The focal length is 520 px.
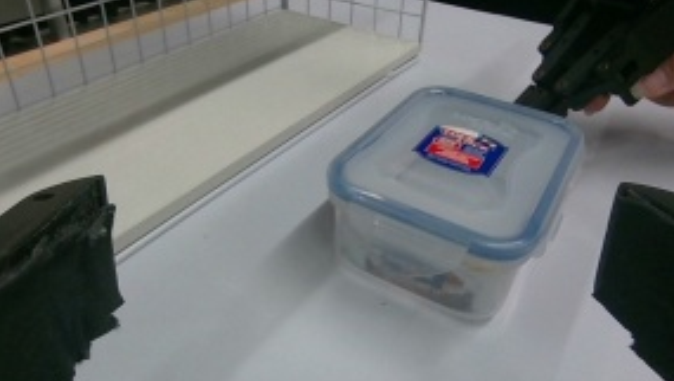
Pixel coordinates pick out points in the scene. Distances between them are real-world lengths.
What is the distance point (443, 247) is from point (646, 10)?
0.572 feet

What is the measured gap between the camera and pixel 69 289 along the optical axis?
7.7 centimetres

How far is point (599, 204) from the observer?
30.1 cm

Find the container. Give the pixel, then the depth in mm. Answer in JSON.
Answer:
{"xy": [455, 183], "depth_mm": 223}

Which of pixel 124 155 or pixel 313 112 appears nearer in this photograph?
pixel 124 155

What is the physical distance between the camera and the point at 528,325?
0.751 ft

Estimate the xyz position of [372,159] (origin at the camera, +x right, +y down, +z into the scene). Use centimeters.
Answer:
(1.6, -1.4, 23.6)

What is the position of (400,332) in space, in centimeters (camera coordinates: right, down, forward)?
(2.7, 6.1, 22.2)

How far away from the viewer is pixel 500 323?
22.9 cm

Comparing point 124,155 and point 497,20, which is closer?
point 124,155

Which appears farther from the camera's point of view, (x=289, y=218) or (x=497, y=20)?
(x=497, y=20)

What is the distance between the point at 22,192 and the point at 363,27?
1.193ft

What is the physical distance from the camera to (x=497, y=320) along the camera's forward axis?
0.231 metres

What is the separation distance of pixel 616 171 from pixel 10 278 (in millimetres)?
345

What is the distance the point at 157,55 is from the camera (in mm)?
415

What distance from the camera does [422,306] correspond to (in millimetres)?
234

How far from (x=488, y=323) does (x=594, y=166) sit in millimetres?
160

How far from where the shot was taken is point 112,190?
26.8 centimetres
